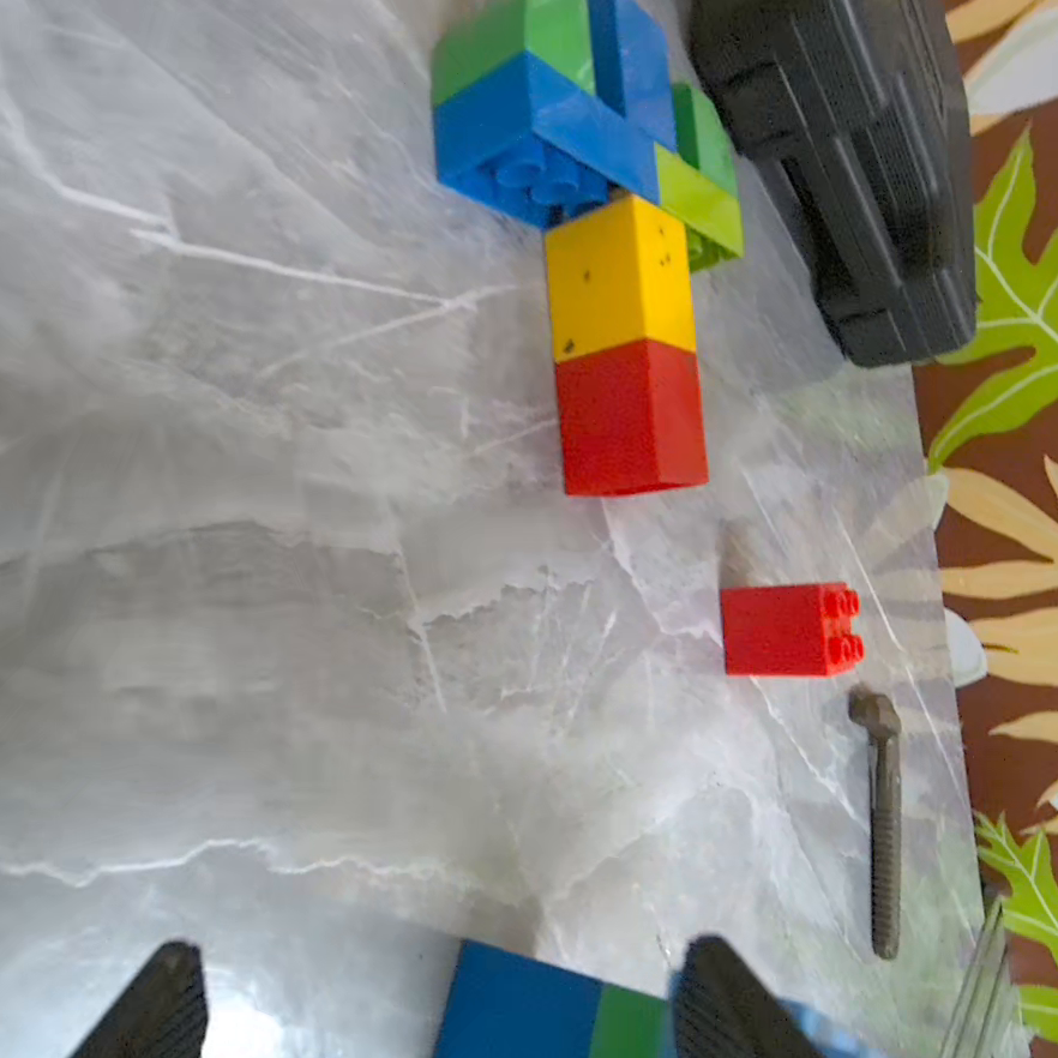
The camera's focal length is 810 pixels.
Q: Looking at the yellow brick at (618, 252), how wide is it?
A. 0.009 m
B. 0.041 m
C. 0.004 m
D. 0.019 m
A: B. 0.041 m
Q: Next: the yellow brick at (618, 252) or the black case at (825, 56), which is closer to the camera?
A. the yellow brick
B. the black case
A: A. the yellow brick
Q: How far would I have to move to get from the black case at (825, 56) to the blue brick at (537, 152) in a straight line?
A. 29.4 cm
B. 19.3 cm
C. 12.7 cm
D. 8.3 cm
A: B. 19.3 cm
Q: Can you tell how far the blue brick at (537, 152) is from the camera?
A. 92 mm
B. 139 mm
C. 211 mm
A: C. 211 mm
